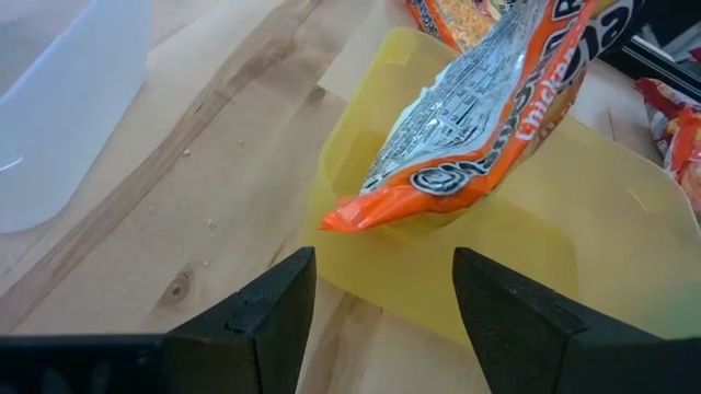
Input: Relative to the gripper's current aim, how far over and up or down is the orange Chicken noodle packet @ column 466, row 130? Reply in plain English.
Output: Jog 2.3 centimetres right and 3.9 centimetres up.
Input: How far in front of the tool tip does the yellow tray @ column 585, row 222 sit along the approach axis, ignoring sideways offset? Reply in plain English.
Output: Approximately 14.2 centimetres.
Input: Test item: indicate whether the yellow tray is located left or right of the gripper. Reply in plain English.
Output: It's right for the yellow tray.
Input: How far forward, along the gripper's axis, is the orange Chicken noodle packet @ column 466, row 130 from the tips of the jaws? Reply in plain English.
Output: Around 1.0 centimetres forward.
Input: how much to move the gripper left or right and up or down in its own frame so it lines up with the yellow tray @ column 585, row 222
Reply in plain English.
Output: It's 16.0 centimetres right and 4.9 centimetres down in the gripper's frame.
